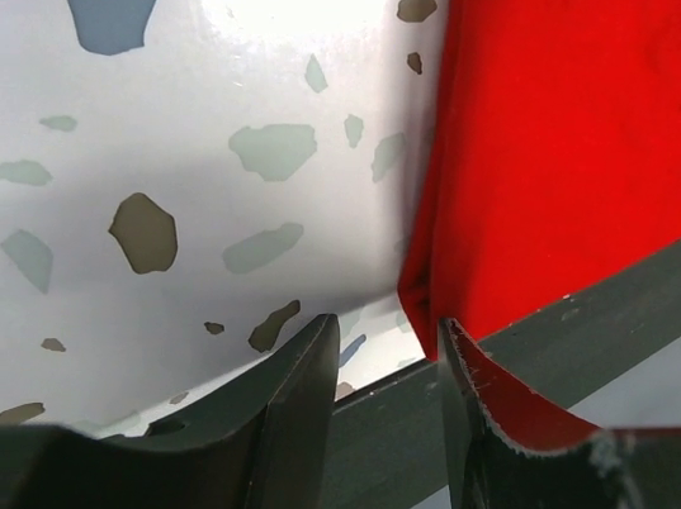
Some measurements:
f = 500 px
The left/right displacement of the red cloth at column 627, row 77 relative to the tool tip is 71 millimetres right.
The remaining forward travel before the fingers are even with the red cloth at column 627, row 77 is 51 millimetres.
